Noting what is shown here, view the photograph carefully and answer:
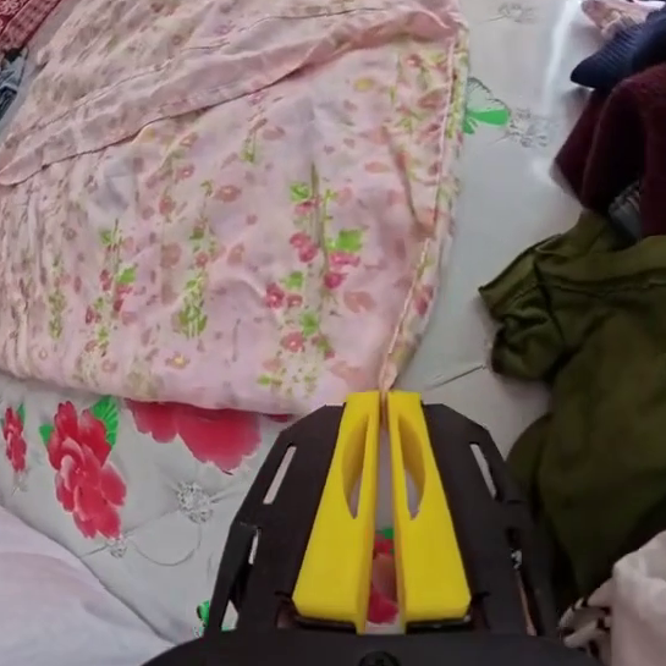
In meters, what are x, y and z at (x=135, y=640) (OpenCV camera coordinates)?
(-0.211, 0.287, 0.216)

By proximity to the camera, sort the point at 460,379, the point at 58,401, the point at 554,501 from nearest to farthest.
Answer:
the point at 554,501 < the point at 460,379 < the point at 58,401

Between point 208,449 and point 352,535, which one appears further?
point 208,449

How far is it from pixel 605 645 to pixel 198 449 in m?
0.247

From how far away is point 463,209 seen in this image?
0.187m

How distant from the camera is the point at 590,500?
0.091 meters

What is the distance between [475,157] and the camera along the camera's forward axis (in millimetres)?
189

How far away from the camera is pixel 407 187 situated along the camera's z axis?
0.193 meters

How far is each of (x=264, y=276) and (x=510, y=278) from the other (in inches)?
5.62

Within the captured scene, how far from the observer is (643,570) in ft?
0.163

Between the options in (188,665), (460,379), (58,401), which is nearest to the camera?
(188,665)

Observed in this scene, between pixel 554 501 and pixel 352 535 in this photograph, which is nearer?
pixel 352 535

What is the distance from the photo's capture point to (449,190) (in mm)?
183

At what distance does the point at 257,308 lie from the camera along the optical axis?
0.699 feet

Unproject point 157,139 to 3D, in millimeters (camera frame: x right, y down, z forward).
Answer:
(-157, -177, 267)

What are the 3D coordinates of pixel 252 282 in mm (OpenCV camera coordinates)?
(-51, -32, 216)

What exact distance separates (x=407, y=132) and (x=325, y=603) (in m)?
0.240

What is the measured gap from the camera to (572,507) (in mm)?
101

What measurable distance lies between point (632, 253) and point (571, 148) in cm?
9.0

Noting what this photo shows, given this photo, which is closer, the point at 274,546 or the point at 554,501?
the point at 274,546

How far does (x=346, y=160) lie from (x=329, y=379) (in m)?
0.138

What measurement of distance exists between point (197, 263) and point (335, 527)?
213 millimetres

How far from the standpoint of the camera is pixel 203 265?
0.231 meters
